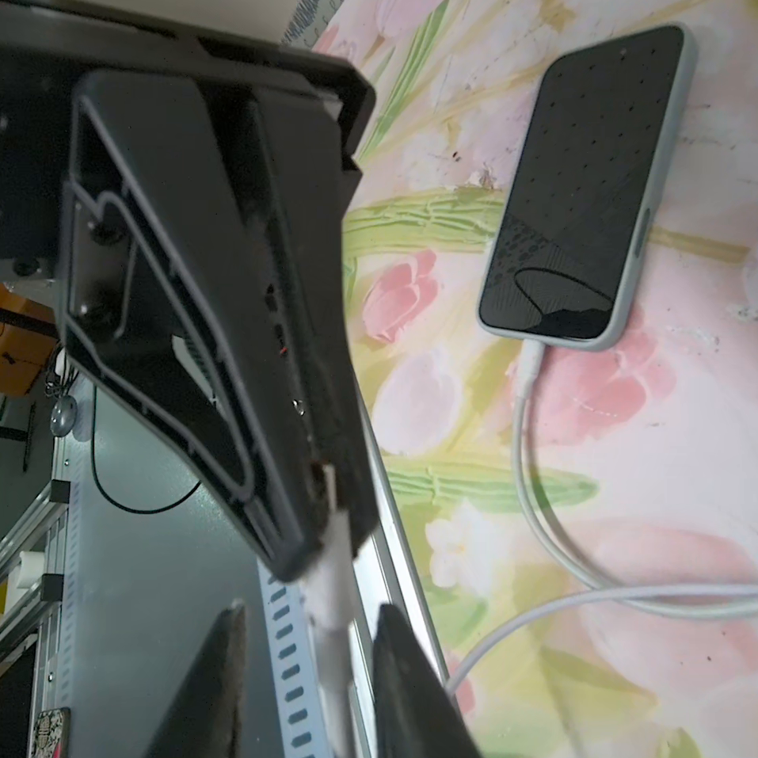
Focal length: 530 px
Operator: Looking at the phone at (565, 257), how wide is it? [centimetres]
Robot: Looks like 7.5 cm.
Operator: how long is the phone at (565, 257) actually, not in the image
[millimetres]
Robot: Somewhere around 150 mm.
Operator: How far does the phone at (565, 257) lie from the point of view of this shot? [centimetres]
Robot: About 26.2 cm from the camera.
